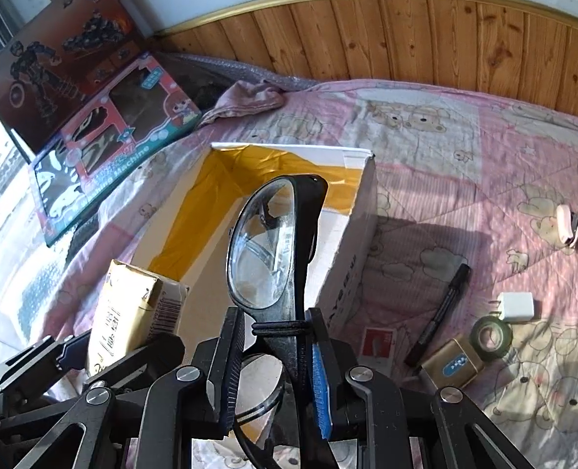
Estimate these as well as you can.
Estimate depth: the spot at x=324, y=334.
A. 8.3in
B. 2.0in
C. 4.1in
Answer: C
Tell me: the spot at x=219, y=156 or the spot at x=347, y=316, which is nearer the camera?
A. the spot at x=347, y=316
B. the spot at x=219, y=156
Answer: A
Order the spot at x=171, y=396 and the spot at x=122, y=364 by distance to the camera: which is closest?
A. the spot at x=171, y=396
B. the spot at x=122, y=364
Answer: A
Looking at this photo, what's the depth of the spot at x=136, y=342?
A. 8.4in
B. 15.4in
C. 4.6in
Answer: C
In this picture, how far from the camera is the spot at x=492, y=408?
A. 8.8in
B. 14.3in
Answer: A
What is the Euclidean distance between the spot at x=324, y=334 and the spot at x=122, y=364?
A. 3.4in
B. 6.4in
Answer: A
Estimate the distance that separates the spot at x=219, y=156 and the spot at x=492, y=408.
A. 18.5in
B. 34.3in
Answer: A
